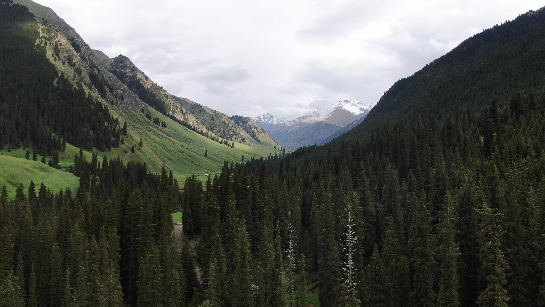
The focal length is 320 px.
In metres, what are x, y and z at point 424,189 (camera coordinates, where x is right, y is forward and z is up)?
(32.23, 66.75, -7.58)

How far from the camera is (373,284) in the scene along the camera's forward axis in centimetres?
4206

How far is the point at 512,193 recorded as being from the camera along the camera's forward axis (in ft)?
120

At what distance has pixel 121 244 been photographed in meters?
68.7

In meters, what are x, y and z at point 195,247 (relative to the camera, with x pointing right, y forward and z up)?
(-18.19, 74.94, -22.26)

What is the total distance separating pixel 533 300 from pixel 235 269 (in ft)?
127

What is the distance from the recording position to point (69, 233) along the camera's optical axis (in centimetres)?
6775

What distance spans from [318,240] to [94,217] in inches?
2077

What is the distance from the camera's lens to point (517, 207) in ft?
115

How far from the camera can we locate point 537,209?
36312 millimetres

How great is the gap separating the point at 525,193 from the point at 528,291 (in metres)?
19.1

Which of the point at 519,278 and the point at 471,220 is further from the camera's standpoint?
the point at 471,220

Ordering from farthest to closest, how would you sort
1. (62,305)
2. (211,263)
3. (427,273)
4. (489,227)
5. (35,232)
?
(35,232) → (62,305) → (211,263) → (427,273) → (489,227)

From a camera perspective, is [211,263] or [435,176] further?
[435,176]

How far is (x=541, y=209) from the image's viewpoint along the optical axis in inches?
1462

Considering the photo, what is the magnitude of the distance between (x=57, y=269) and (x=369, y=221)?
59.8 meters

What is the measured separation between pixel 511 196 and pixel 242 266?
1426 inches

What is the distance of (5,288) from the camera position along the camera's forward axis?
5056cm

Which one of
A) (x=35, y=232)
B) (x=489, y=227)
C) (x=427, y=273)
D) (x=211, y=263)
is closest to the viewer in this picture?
(x=489, y=227)

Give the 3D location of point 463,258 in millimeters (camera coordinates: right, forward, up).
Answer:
(24890, 41125, -13717)

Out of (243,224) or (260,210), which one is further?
(260,210)

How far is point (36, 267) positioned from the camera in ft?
210

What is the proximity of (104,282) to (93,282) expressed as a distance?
3.32 meters
